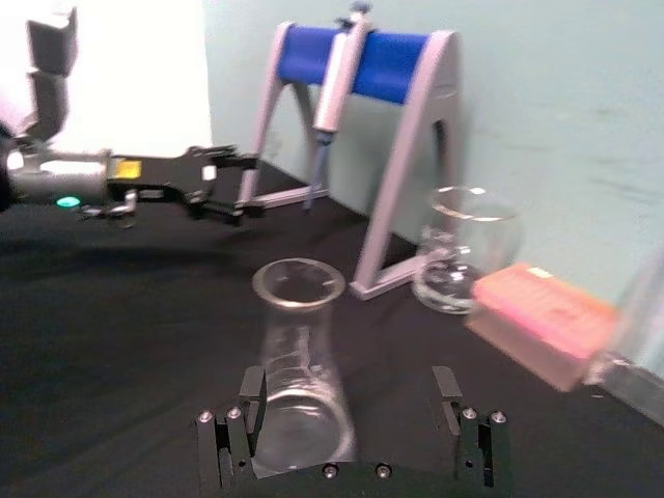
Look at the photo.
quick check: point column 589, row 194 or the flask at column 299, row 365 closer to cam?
The flask at column 299, row 365

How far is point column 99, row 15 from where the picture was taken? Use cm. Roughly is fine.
About 88 cm

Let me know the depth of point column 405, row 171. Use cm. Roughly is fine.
About 41 cm

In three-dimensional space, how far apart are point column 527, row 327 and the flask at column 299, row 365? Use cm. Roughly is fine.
About 25 cm

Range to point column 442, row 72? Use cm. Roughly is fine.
About 39 cm

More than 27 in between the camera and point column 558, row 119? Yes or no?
No

